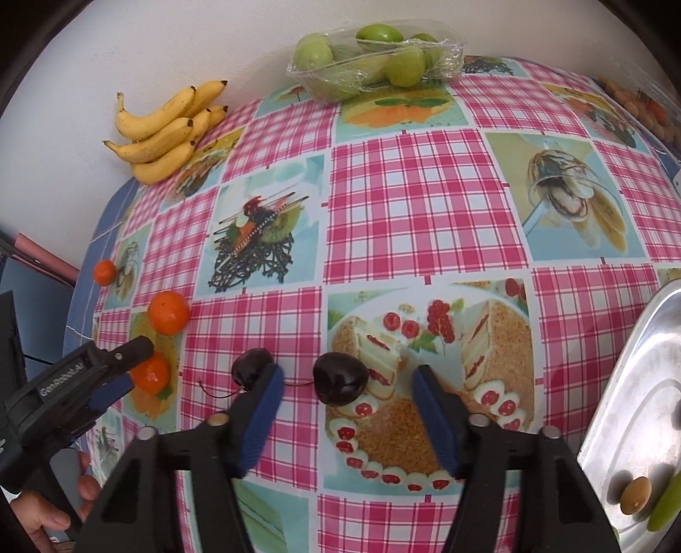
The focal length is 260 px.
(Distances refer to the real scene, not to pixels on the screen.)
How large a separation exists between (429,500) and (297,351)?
11.4 cm

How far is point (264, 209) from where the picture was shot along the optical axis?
196 millimetres

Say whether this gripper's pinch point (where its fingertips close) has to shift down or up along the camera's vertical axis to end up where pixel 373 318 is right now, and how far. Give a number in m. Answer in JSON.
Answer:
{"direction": "up", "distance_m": 0.026}

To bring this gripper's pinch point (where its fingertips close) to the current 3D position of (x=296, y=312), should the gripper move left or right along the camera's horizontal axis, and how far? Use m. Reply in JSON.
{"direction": "left", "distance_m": 0.031}

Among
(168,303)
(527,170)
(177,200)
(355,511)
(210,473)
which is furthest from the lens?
(177,200)

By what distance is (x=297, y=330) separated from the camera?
154 millimetres

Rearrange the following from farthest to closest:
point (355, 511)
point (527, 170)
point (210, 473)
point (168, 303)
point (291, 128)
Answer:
point (291, 128) → point (168, 303) → point (527, 170) → point (355, 511) → point (210, 473)

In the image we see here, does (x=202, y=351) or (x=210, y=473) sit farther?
(x=202, y=351)

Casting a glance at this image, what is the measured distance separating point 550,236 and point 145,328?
0.348m

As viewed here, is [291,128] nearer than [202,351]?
No

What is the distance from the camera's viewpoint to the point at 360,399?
0.429 ft

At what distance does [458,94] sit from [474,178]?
0.123m

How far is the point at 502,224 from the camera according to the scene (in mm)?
134

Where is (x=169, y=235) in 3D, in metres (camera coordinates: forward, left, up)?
(0.241, 0.200, 0.073)

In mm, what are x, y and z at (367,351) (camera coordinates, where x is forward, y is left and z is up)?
(138, -11, -28)

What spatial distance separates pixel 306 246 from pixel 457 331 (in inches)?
4.27

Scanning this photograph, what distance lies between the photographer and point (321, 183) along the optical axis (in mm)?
185

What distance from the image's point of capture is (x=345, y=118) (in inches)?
8.04

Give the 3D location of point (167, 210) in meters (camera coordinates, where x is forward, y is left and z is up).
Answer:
(0.260, 0.226, 0.113)

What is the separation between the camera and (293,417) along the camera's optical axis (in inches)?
5.44

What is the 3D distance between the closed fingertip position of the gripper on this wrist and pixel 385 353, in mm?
22

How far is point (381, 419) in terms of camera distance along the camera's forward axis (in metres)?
0.124

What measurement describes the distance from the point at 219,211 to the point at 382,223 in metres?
0.158

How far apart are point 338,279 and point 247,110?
1.076ft

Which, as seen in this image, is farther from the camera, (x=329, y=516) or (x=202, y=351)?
(x=202, y=351)

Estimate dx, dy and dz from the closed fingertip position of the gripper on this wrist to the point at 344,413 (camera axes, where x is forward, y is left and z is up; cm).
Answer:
(0.2, 0.2, -2.5)

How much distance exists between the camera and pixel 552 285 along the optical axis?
11.3 centimetres
